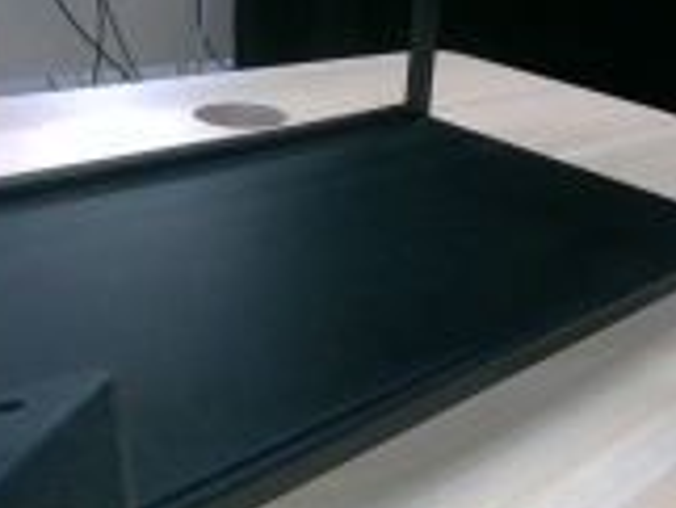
* **the spot at (648, 350)/the spot at (417, 379) farther from lens:** spot at (648, 350)
* **the spot at (388, 69) compared to the spot at (367, 413), nearer:** spot at (367, 413)
* **the spot at (417, 379) to the spot at (409, 468) dist (mm):** 25
* **the spot at (409, 468) depth estimate (mm):** 233
* **the spot at (442, 363) depth estimate (mm):** 252
* **depth reading for the spot at (400, 333) (mm):** 276
